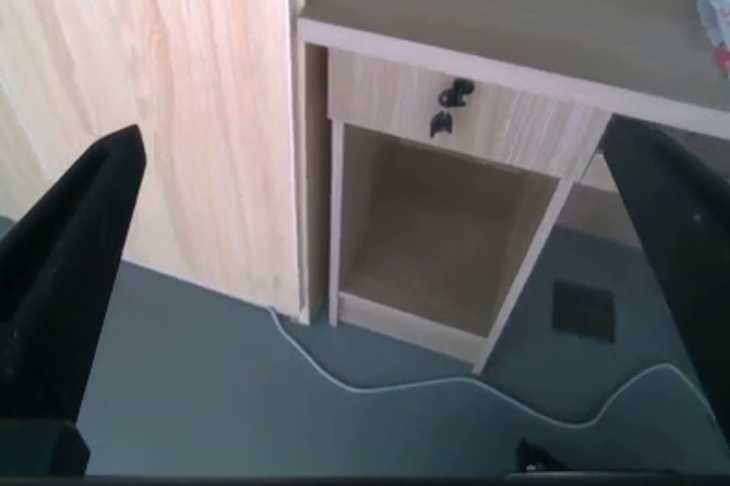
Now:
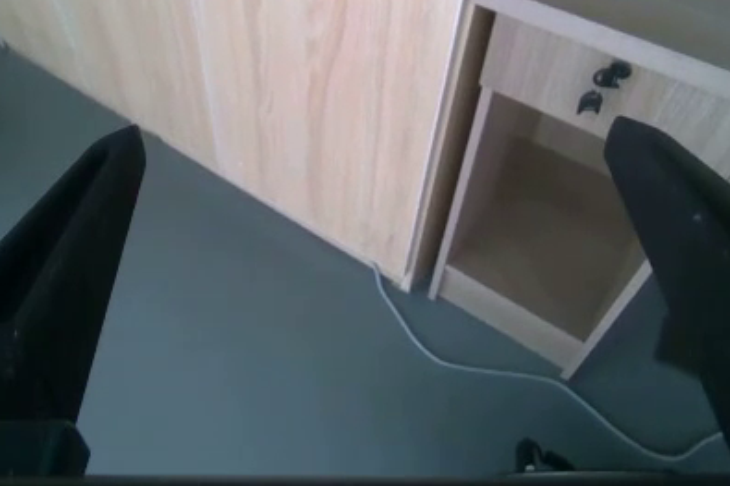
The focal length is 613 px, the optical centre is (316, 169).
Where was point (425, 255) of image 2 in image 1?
[316, 288]
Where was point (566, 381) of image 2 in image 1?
[477, 375]
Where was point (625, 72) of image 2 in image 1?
[468, 89]
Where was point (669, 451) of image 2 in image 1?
[582, 419]
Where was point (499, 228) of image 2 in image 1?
[384, 239]
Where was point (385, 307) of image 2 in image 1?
[287, 345]
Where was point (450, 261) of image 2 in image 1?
[342, 288]
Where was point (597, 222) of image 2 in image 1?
[475, 211]
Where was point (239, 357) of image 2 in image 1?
[143, 443]
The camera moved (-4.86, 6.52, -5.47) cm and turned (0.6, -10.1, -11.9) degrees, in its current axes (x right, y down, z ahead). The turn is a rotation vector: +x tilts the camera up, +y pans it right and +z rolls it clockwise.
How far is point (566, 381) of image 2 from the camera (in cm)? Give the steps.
Match in image 1: (477, 375)
Lens distortion: small
With the camera's turn undone = (477, 375) rotated by (-0.6, 10.1, 11.9) degrees = (548, 437)
Parallax in y = 437 - 381 = 56 px
Pixels from centre = 437 - 169 = 268 px
Depth = (focal length × move down - pixels from centre × move ahead) / parallax = (613 × 6.52 - 268 × (-5.47)) / 56 = (3996.76 - (-1465.96)) / 56 = 5462.72 / 56 = 97.5 cm
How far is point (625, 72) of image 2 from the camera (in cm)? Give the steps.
Match in image 1: (468, 89)
Lens distortion: small
With the camera's turn undone = (468, 89) rotated by (-0.6, 10.1, 11.9) degrees = (602, 137)
Parallax in y = 137 - 72 = 65 px
Pixels from centre = 137 - 169 = -32 px
Depth = (focal length × move down - pixels from centre × move ahead) / parallax = (613 × 6.52 - (-32) × (-5.47)) / 65 = (3996.76 - 175.04) / 65 = 3821.72 / 65 = 58.8 cm
